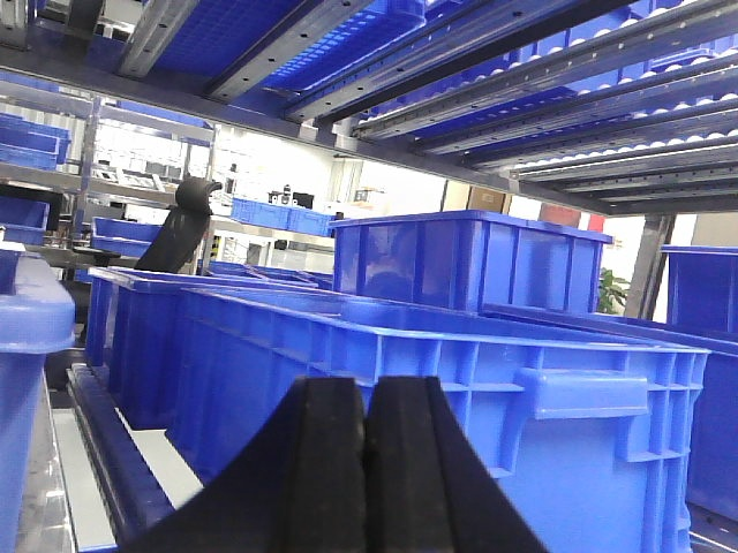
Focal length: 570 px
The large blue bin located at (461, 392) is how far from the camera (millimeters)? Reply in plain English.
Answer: The depth is 314 mm.
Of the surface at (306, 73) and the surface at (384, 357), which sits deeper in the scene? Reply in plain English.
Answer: The surface at (306, 73) is the more distant one.
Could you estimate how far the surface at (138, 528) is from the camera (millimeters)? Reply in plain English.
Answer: 462 mm from the camera.
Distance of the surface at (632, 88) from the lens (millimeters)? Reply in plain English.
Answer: Roughly 792 mm.
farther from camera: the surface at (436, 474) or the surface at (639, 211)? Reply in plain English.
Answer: The surface at (639, 211), it's more distant.
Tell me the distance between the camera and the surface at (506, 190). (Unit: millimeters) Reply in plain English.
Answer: It's 1316 mm away.
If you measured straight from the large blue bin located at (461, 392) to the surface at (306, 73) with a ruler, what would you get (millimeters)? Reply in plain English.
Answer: Estimated: 712 mm.
